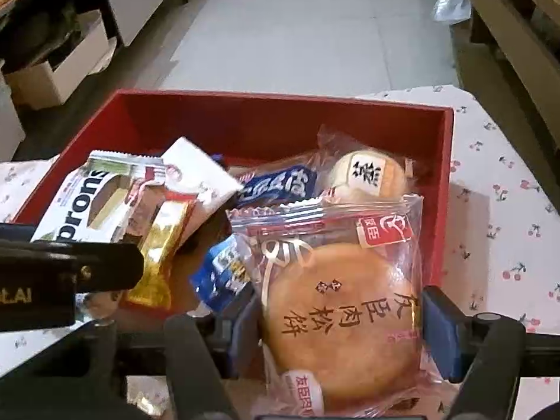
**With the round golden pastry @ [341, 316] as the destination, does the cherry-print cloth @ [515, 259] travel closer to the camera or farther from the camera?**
Closer

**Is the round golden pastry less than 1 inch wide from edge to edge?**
No

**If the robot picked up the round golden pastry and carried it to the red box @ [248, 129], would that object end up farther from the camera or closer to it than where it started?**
Farther

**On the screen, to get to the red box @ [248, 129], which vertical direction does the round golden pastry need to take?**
Up

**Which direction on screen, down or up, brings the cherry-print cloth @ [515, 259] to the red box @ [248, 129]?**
Up

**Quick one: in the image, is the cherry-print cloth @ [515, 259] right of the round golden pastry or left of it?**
Right

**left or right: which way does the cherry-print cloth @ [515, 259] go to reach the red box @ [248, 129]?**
Left

